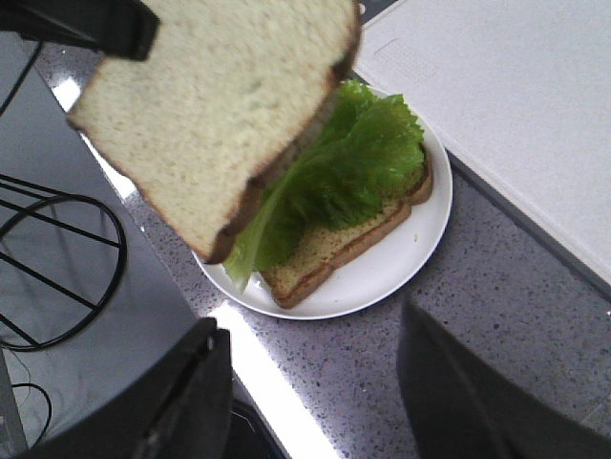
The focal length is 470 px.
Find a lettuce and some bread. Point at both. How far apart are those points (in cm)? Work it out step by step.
Lettuce: pixel (366, 158), depth ≈ 30.2 cm
Bread: pixel (200, 121), depth ≈ 21.0 cm
Gap across the image ≈ 8.6 cm
Depth gap = 30.2 − 21.0 = 9.2 cm
Straight-line distance = √(gap across the image² + depth gap²) = √(8.6² + 9.2²) = 12.6 cm
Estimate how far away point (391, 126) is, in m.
0.304
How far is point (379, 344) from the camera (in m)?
0.287
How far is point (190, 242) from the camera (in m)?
0.217
